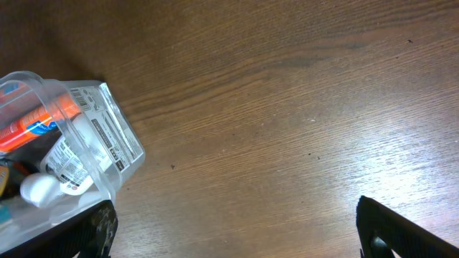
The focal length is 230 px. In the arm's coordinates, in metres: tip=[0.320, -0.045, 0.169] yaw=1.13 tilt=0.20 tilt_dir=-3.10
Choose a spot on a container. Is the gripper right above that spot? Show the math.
Container: at (102, 112)
Going straight down, the gripper lands at: (243, 119)
Gap right in the picture ≈ -0.142 m
Gap up in the picture ≈ 0.014 m
Picture right, in the arm's axes = (cos(yaw), sin(yaw)) = (cos(1.13), sin(1.13)) = (0.427, 0.904)
Picture up, in the arm's axes = (-sin(yaw), cos(yaw)) = (-0.904, 0.427)
Move = gap right × picture right + gap up × picture up = -0.142 × (0.427, 0.904) + 0.014 × (-0.904, 0.427) = (-0.073, -0.122) m
Target = tip + move = (0.320, -0.045) + (-0.073, -0.122) = (0.247, -0.167) m
Length of the move = √((-0.073)² + (-0.122)²) = 0.142 m
Lined up (within 0.02 m)? 0.142 ≥ 0.02, so no
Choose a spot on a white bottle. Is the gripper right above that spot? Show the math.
White bottle: at (61, 164)
Going straight down, the gripper lands at: (243, 119)
Gap right in the picture ≈ -0.206 m
Gap up in the picture ≈ -0.050 m
Picture right, in the arm's axes = (cos(yaw), sin(yaw)) = (cos(1.13), sin(1.13)) = (0.427, 0.904)
Picture up, in the arm's axes = (-sin(yaw), cos(yaw)) = (-0.904, 0.427)
Move = gap right × picture right + gap up × picture up = -0.206 × (0.427, 0.904) + (-0.050) × (-0.904, 0.427) = (-0.043, -0.208) m
Target = tip + move = (0.320, -0.045) + (-0.043, -0.208) = (0.277, -0.253) m
Length of the move = √((-0.043)² + (-0.208)²) = 0.212 m
Lined up (within 0.02 m)? 0.212 ≥ 0.02, so no
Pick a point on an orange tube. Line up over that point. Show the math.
Orange tube: at (36, 124)
Going straight down, the gripper lands at: (243, 119)
Gap right in the picture ≈ -0.231 m
Gap up in the picture ≈ -0.004 m
Picture right, in the arm's axes = (cos(yaw), sin(yaw)) = (cos(1.13), sin(1.13)) = (0.427, 0.904)
Picture up, in the arm's axes = (-sin(yaw), cos(yaw)) = (-0.904, 0.427)
Move = gap right × picture right + gap up × picture up = -0.231 × (0.427, 0.904) + (-0.004) × (-0.904, 0.427) = (-0.095, -0.211) m
Target = tip + move = (0.320, -0.045) + (-0.095, -0.211) = (0.225, -0.256) m
Length of the move = √((-0.095)² + (-0.211)²) = 0.231 m
Already lined up (within 0.02 m)? 0.231 ≥ 0.02, so no
